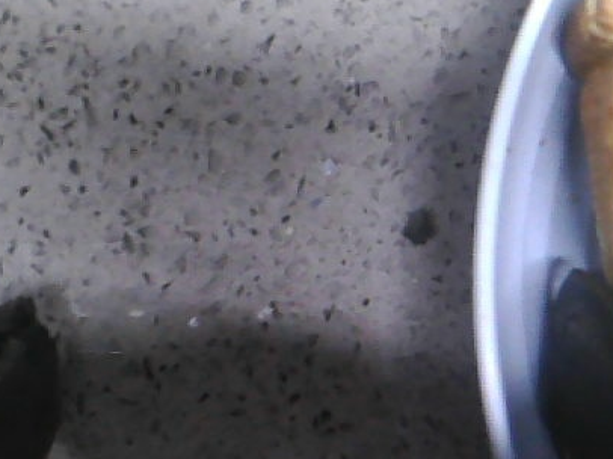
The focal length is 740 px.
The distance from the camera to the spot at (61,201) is 13 cm.
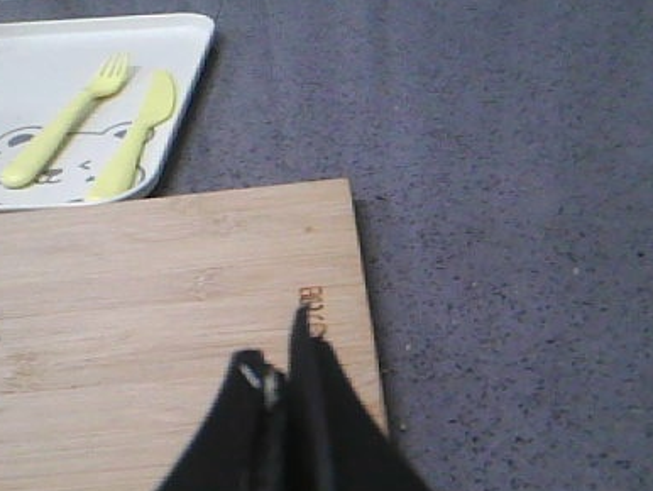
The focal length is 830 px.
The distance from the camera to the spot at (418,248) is 40 cm.
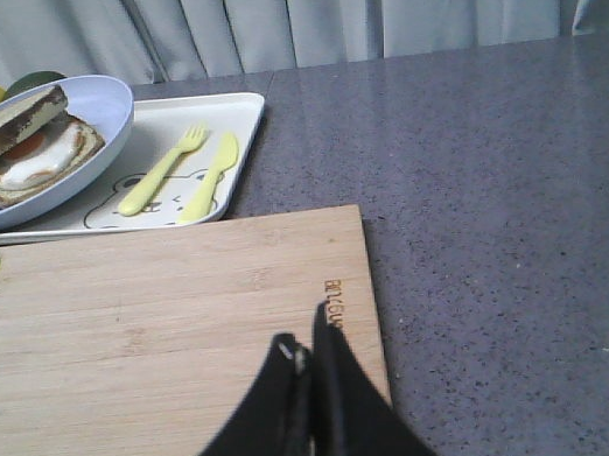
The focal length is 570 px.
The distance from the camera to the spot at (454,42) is 71 cm.
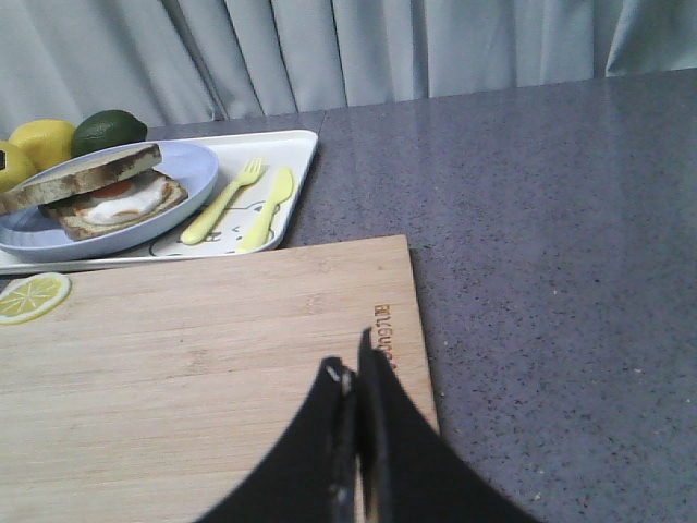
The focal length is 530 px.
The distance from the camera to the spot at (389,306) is 35 cm.
